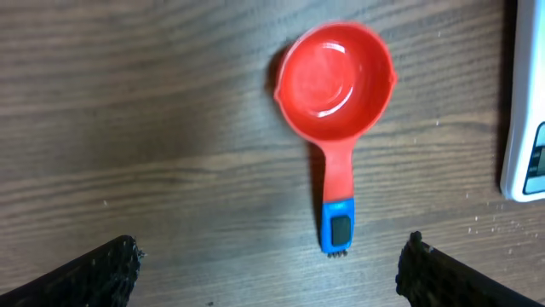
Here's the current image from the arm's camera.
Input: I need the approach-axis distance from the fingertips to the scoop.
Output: approx. 4.1 inches
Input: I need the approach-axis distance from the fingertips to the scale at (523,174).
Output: approx. 3.7 inches
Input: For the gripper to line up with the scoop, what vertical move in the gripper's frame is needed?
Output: up by 1.5 inches
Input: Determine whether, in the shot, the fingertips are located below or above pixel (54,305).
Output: above
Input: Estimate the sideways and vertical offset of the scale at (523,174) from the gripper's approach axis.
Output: right by 6.9 inches; down by 0.9 inches
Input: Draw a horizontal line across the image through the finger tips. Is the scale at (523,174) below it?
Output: no
